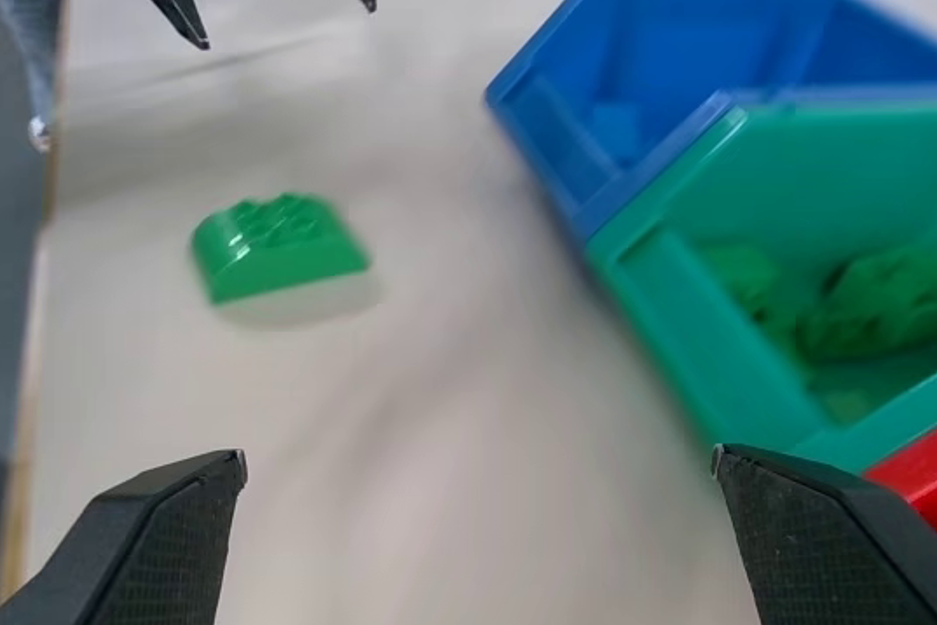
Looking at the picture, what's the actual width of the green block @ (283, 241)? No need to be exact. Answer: 32 mm
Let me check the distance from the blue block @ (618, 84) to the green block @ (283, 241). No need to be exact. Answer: 175 mm
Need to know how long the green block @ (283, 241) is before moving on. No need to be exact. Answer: 55 mm
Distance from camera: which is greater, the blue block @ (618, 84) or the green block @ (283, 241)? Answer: the blue block
